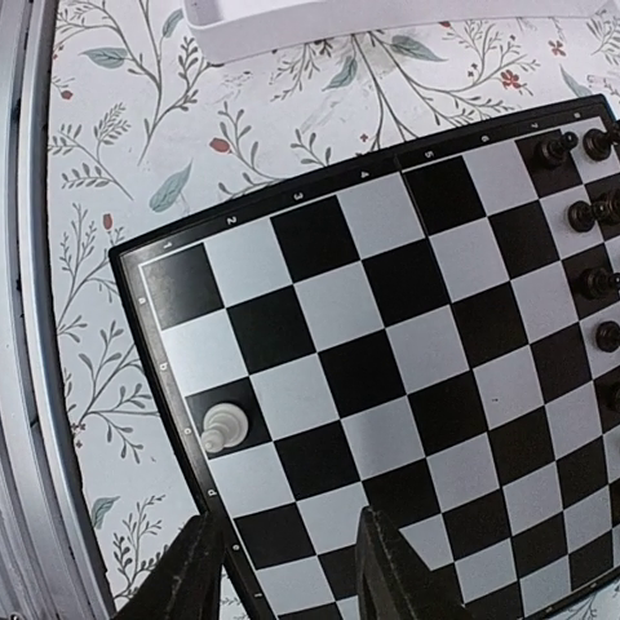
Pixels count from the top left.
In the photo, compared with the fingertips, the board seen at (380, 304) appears higher.
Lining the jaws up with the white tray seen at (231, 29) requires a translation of 1.0 inches to the left and 5.2 inches up.
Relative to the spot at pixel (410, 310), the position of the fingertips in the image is lower.
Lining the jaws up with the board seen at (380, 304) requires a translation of 1.7 inches to the right and 0.3 inches up.
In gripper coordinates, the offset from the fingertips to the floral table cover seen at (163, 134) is 2.4 inches to the left, 3.1 inches up and 6.7 inches forward.
